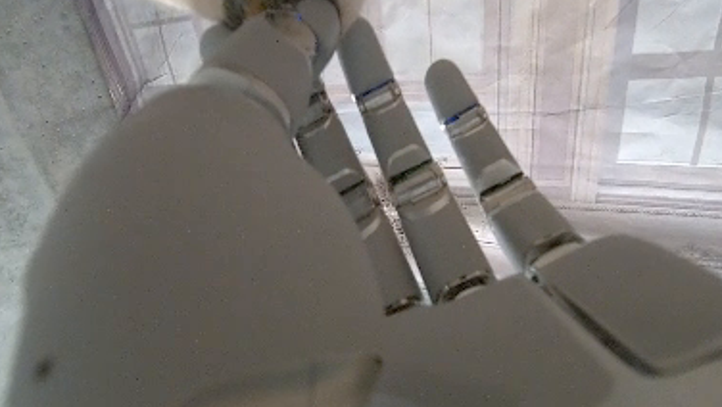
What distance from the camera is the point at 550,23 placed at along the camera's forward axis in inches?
23.27

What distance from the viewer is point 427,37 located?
660mm

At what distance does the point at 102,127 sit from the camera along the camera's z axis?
102.8 centimetres

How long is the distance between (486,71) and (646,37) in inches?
7.75

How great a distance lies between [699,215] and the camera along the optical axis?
2.036 feet

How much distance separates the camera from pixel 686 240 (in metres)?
0.64

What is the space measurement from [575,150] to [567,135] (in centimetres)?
2.5

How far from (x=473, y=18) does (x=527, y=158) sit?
212mm

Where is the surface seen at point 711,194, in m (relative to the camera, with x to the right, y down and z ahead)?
(0.481, -0.010, 0.602)

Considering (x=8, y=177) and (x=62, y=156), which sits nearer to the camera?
(x=8, y=177)

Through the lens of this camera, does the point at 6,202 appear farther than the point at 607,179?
Yes

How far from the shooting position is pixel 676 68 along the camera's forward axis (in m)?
0.56

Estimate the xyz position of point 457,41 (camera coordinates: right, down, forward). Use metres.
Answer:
(0.143, -0.222, 0.645)

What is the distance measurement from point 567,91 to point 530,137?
0.256 ft

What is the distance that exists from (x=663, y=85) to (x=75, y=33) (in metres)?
1.12

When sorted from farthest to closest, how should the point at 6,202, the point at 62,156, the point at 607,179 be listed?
the point at 62,156
the point at 6,202
the point at 607,179

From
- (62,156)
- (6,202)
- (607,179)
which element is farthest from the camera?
(62,156)

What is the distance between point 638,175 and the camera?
2.057 feet

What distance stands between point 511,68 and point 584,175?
0.19 meters

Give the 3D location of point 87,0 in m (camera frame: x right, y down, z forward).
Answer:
(-0.577, -0.391, 0.890)

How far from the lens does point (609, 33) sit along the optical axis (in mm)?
569

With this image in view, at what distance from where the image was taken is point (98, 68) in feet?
3.30
